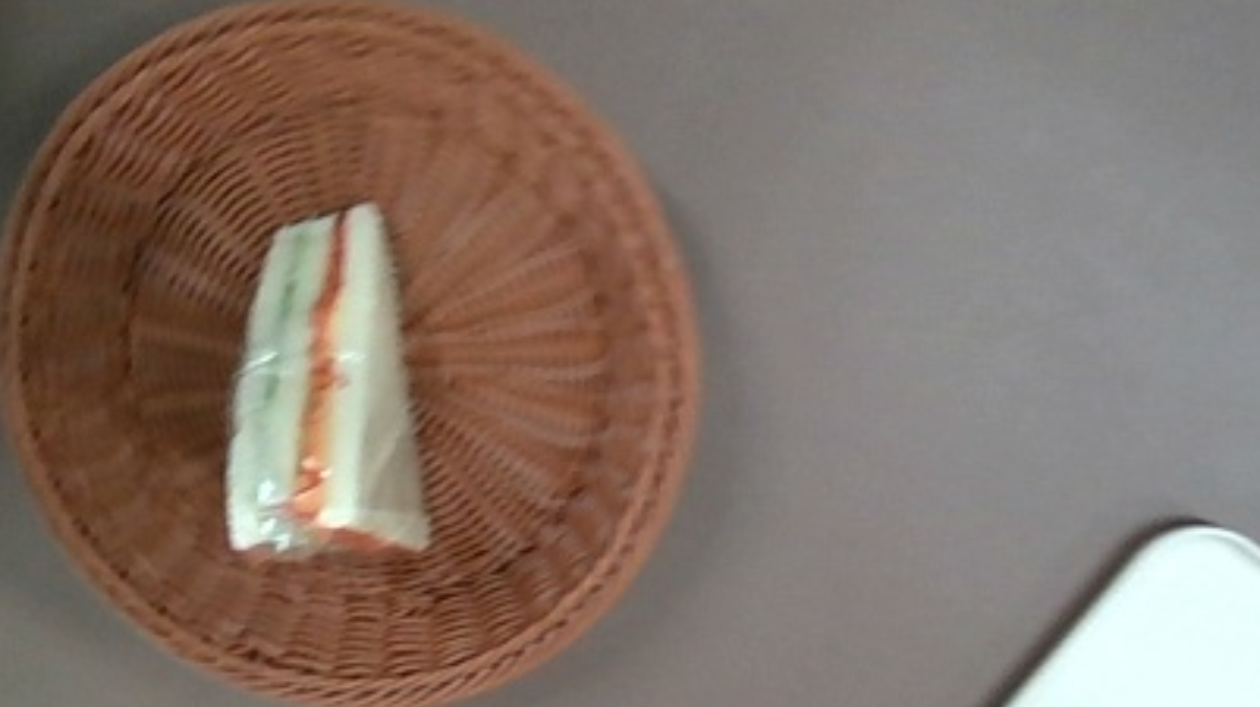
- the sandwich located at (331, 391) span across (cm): 6.8
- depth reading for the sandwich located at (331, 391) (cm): 46.0
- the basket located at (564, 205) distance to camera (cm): 50.8
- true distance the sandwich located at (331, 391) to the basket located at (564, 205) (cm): 12.7
